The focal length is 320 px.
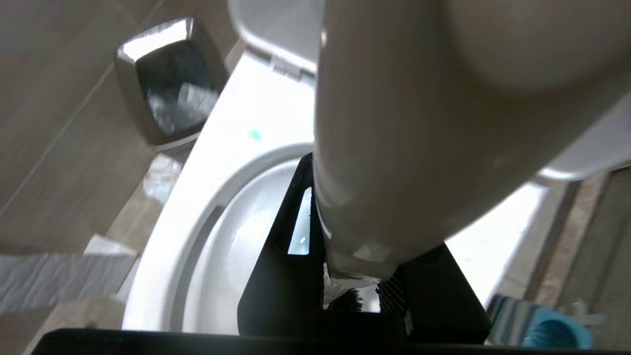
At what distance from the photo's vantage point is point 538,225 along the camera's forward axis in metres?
0.77

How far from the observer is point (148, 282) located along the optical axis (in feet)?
1.17

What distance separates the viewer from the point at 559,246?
0.72 m

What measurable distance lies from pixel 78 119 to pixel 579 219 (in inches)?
42.64

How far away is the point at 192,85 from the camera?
67.6cm

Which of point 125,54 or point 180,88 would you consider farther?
point 180,88

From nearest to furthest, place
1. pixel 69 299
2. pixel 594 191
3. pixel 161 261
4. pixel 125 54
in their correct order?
pixel 161 261
pixel 125 54
pixel 69 299
pixel 594 191

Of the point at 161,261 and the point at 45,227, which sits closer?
the point at 161,261

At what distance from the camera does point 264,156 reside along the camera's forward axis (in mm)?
389

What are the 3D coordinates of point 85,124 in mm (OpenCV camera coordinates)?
(-438, -100, 591)

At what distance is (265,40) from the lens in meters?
0.35

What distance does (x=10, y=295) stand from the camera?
0.51 meters

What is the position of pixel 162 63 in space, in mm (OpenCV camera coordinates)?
(-294, -216, 596)

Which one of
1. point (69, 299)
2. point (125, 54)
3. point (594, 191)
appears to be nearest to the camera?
point (125, 54)

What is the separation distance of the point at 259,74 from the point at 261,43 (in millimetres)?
47

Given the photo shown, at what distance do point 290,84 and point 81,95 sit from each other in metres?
0.42

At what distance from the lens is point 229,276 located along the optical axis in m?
0.46

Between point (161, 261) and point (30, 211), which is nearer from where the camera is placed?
point (161, 261)

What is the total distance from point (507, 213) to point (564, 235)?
0.52m

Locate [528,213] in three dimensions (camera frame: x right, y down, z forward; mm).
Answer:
(242, 40, 360)

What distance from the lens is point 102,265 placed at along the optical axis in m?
0.68

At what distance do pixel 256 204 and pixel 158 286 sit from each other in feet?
0.54

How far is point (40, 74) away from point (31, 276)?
0.34m
